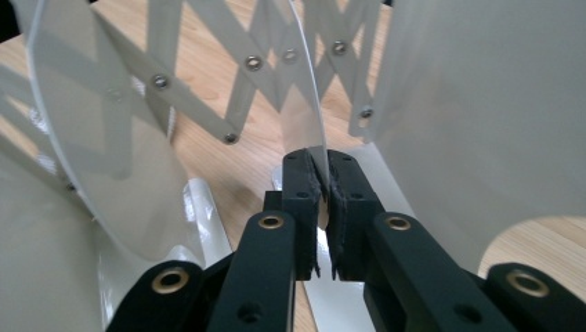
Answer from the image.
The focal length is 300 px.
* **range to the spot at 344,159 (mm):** 100
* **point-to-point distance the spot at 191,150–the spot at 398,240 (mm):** 215
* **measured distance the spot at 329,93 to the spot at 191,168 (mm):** 139
